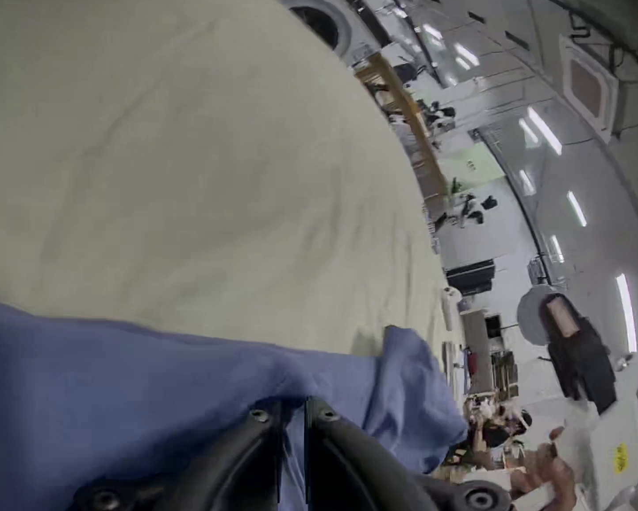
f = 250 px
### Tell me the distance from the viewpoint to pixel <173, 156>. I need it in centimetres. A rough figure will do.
Close to 10 centimetres.

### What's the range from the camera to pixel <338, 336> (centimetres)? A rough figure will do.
I'd estimate 17 centimetres.

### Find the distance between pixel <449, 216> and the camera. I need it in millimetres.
Depth: 3911 millimetres.

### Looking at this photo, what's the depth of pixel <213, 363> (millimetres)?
Somewhere near 86 millimetres.

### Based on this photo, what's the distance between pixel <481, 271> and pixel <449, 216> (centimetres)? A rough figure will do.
My estimate is 182 centimetres.

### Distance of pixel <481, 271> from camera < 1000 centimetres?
yes

